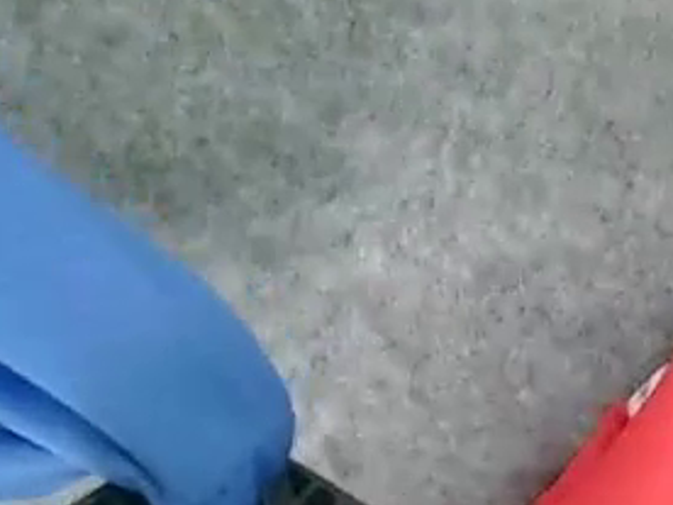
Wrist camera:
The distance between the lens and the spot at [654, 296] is 25.8 cm.
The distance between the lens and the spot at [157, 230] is 24.2 cm.
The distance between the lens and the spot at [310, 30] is 24.2 cm.
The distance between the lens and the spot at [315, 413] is 24.9 cm.
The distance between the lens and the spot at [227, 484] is 13.1 cm.
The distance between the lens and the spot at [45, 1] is 23.5 cm.
